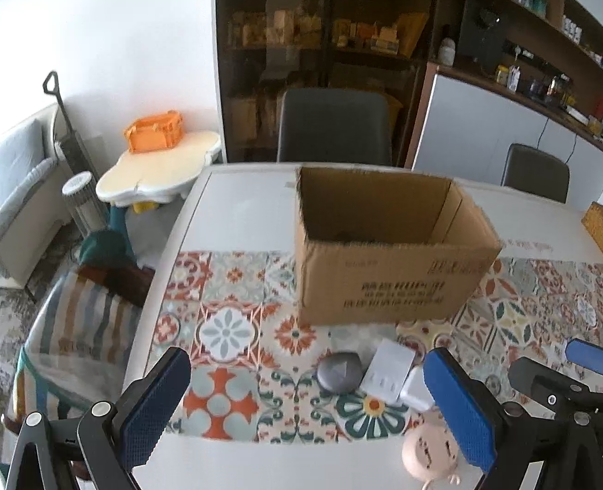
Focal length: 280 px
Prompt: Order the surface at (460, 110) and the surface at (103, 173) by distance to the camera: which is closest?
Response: the surface at (460, 110)

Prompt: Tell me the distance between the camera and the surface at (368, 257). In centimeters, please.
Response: around 26.4 centimetres

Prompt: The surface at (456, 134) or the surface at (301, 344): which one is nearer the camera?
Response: the surface at (301, 344)

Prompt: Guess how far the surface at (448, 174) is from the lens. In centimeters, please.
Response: around 114.9 centimetres

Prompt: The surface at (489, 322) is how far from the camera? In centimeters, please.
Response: around 36.7 centimetres

